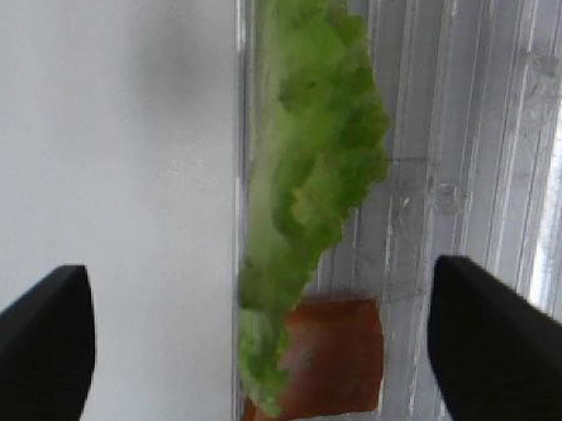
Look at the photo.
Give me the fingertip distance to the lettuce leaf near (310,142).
about 34 millimeters

